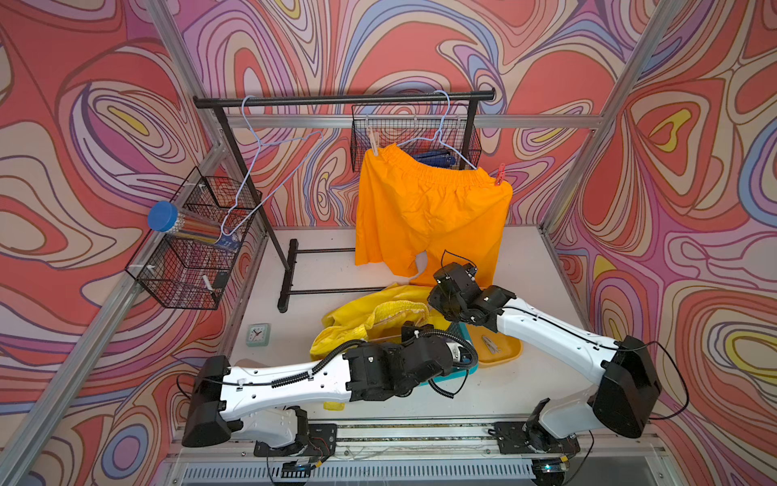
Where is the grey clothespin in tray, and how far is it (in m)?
(493, 348), 0.874 m
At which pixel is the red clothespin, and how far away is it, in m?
(503, 171), 1.051 m
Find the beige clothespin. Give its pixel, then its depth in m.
(375, 139), 0.766 m
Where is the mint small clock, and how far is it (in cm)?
(260, 334), 90.9 cm
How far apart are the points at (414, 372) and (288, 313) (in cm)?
64.1
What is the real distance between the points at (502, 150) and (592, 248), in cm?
44.2
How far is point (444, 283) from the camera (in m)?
0.635
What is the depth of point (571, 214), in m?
1.103
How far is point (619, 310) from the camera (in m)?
0.866
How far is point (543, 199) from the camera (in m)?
1.169
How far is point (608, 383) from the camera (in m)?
0.415
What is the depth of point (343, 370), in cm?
45.7
